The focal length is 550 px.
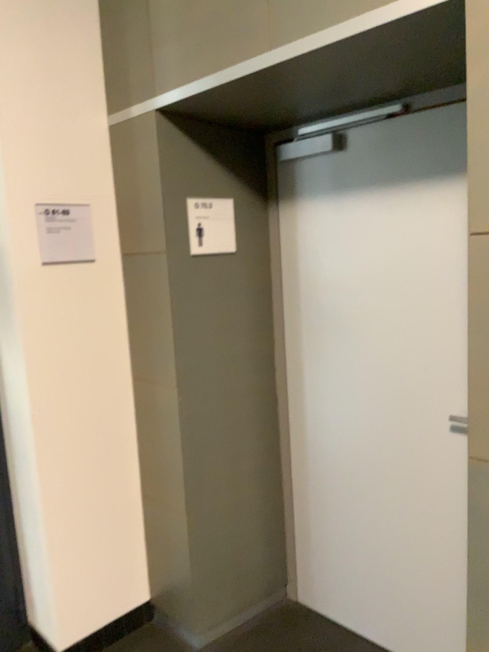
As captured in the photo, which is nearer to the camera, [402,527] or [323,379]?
[402,527]

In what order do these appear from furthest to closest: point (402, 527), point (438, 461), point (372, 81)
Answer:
point (402, 527) > point (438, 461) > point (372, 81)

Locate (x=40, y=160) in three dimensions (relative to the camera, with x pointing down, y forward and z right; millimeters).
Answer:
(-565, 1954, -723)

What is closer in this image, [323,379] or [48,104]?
[48,104]

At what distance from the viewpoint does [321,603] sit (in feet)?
7.74

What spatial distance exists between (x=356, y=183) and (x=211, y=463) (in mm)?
1206

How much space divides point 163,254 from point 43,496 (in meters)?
1.02

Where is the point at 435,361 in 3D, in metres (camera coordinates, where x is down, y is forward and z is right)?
(0.14, 1.83, 0.64)

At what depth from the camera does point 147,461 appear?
2.31 meters

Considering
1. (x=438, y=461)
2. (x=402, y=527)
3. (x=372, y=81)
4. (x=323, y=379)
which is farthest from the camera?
(x=323, y=379)

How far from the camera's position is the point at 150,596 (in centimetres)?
237

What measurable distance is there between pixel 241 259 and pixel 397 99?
0.81 metres

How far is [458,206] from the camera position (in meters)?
1.69

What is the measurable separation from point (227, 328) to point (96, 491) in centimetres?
83

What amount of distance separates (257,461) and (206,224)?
1017 millimetres

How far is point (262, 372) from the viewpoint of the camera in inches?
91.0

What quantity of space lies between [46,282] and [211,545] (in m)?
1.21

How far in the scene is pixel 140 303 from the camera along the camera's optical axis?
2.22m

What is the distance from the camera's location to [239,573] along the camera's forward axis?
2.31 m

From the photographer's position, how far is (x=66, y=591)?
83.7 inches

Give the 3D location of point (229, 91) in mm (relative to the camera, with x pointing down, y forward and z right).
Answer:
(-726, 1750, -45)

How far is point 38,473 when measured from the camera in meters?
2.05

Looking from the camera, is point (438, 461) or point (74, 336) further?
point (74, 336)
